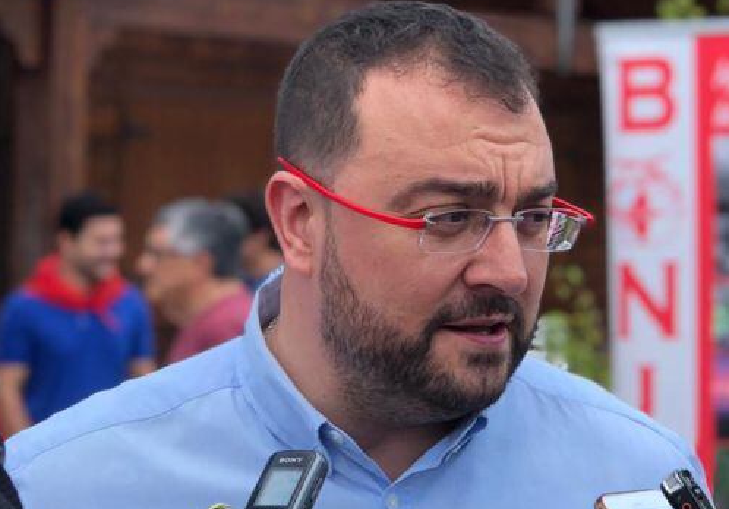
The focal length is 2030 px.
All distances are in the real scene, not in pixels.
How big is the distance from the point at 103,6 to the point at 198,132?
97.1 inches

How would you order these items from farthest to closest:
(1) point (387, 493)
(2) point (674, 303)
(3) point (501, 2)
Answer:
(3) point (501, 2) > (2) point (674, 303) > (1) point (387, 493)

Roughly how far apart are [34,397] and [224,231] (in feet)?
4.01

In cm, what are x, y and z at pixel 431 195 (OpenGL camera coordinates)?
(8, 7, -233)

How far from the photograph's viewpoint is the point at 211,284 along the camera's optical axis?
24.4ft

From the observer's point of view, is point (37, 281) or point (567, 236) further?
point (37, 281)

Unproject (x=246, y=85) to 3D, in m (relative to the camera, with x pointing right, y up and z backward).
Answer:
(-0.73, 1.05, -12.57)

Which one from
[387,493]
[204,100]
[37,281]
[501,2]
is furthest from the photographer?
[501,2]

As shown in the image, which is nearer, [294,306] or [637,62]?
[294,306]

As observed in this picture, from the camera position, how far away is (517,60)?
244 cm

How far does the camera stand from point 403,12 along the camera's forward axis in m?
2.48

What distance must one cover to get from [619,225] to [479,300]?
157 inches

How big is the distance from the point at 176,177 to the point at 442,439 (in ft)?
31.8

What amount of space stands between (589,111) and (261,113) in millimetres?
3794

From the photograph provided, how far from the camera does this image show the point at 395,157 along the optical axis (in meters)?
2.36

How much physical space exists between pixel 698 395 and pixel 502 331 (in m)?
3.91

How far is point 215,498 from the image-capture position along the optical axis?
2343 mm

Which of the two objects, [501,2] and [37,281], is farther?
[501,2]

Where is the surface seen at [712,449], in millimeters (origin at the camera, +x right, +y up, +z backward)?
(1050, -591, -6159)

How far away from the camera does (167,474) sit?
2.36 meters

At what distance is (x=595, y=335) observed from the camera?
715 cm

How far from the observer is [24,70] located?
9.92 meters

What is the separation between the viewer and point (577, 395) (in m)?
2.53
